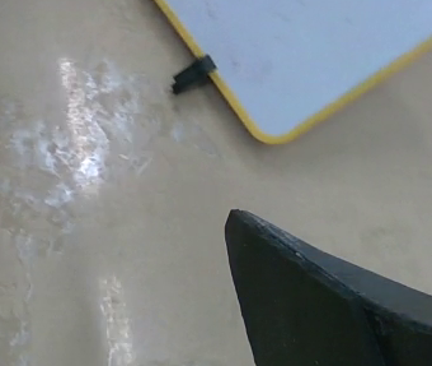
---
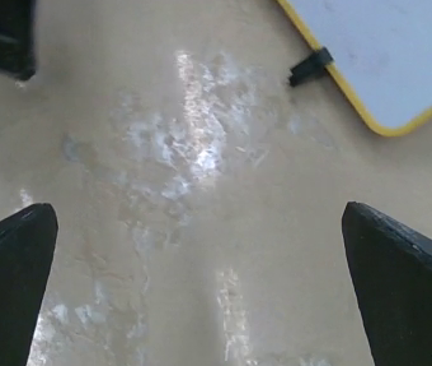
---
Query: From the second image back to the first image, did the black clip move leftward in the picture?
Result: yes
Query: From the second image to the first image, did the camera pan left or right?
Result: right
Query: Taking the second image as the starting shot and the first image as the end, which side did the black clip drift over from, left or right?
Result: right
